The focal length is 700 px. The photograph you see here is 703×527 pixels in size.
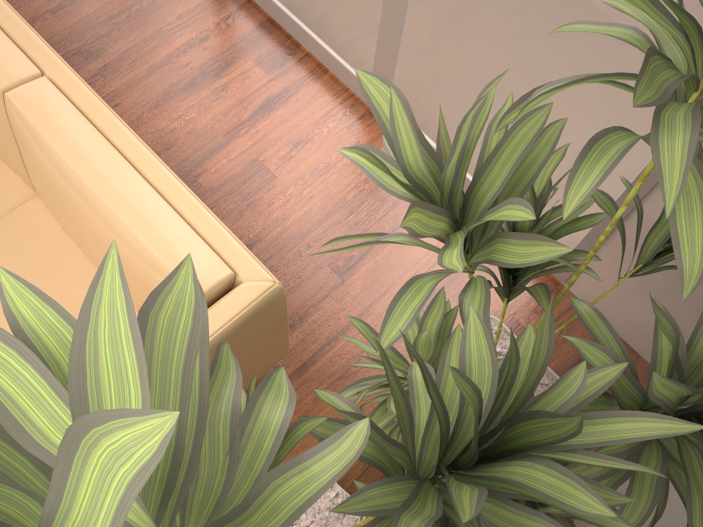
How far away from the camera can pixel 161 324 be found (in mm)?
656

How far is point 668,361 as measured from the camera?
4.44 feet

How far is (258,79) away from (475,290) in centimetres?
190

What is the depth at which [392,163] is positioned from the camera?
1.36 m

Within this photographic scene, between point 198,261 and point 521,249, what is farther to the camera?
point 198,261

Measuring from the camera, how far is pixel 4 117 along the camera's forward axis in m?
2.00

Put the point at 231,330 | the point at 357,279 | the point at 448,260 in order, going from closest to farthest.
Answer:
the point at 448,260, the point at 231,330, the point at 357,279

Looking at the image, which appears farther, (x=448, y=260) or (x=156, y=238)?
(x=156, y=238)

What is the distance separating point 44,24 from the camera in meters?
3.03

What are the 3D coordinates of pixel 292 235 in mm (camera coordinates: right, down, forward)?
(-227, -106, 2719)

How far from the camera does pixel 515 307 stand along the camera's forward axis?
8.75ft

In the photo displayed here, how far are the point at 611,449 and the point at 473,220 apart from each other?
19.4 inches

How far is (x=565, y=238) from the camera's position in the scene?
252 centimetres

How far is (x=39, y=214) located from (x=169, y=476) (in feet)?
5.88

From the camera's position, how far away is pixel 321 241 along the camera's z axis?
272 cm

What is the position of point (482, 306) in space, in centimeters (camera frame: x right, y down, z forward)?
(25, 8, 137)

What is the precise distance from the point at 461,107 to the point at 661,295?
36.4 inches

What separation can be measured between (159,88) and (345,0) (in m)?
0.86

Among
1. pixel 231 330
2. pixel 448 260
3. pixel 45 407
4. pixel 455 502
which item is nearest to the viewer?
pixel 45 407

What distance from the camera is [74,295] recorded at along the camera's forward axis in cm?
213

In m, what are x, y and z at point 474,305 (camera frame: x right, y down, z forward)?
(0.24, 0.08, 1.37)

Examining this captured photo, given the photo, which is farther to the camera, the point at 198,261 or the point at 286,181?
the point at 286,181

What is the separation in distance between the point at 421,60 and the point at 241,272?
115 centimetres
